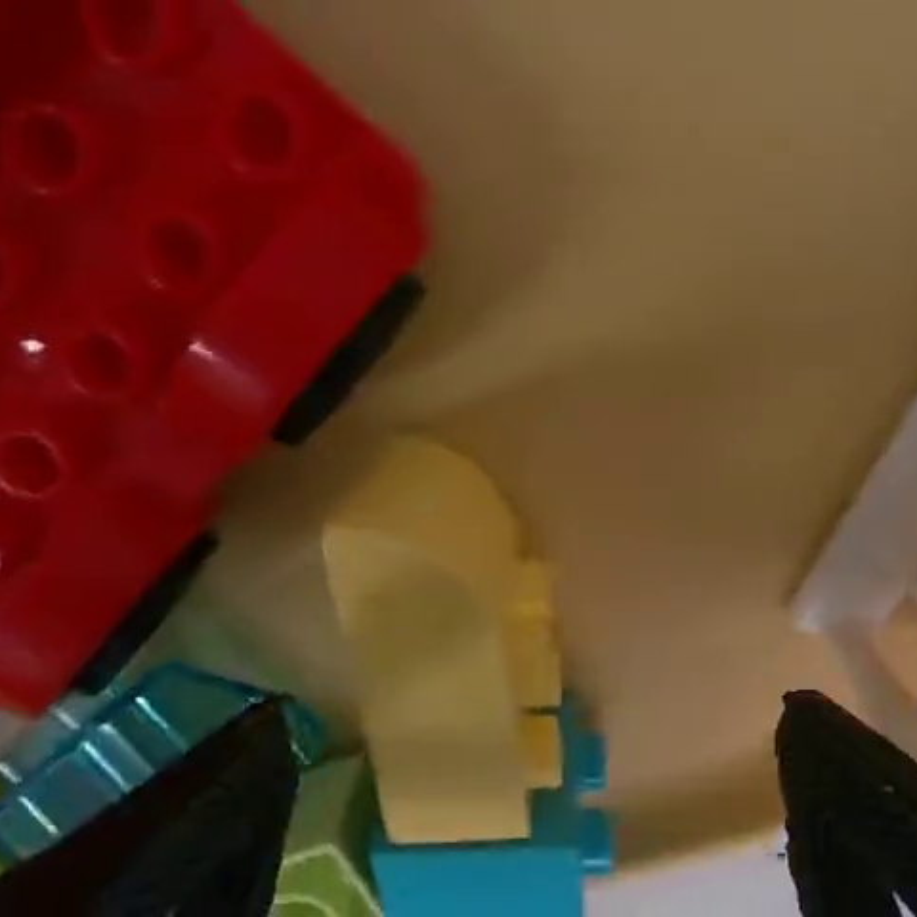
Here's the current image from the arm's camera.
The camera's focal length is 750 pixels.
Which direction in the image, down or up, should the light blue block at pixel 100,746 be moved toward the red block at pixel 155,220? Up.
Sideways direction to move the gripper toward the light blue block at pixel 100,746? Left.
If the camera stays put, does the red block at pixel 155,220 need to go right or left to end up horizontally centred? Right.
